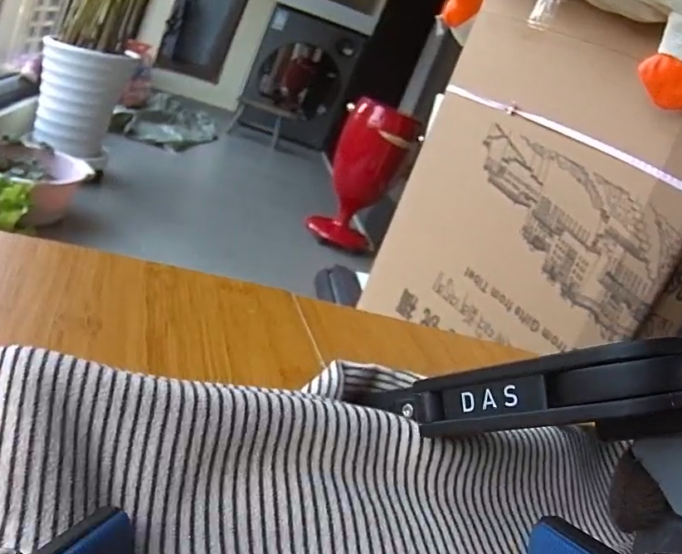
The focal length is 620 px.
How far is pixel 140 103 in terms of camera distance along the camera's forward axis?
10.308ft

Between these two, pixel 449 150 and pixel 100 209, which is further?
pixel 100 209

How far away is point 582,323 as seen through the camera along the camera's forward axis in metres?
0.753

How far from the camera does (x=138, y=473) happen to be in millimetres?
134

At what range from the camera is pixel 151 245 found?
164.1cm

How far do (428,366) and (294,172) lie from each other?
2.773 m

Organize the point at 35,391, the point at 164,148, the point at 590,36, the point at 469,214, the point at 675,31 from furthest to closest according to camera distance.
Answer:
the point at 164,148
the point at 469,214
the point at 590,36
the point at 675,31
the point at 35,391

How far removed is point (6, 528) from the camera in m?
0.110

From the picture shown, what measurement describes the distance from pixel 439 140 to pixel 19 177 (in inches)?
39.50

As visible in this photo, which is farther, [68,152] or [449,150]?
[68,152]

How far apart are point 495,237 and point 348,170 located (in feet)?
4.274

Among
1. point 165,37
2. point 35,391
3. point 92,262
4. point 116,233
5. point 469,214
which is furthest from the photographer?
point 165,37

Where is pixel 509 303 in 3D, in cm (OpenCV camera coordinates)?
(23.5, 3.4, 84.8)

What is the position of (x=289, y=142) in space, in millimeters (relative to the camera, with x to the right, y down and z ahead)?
(-311, -829, 3740)

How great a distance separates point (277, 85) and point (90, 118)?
6.918 feet

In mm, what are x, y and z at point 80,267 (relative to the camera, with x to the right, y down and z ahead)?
(-131, -8, 295)

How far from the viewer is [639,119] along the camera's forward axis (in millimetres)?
696

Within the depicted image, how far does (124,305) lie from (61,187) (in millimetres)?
1321

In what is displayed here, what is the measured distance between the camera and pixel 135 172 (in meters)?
2.154

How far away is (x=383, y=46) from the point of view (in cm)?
375.5

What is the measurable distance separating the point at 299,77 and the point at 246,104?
1.240 feet

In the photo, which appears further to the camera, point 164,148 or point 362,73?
point 362,73

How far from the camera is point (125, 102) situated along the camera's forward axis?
299.7 cm
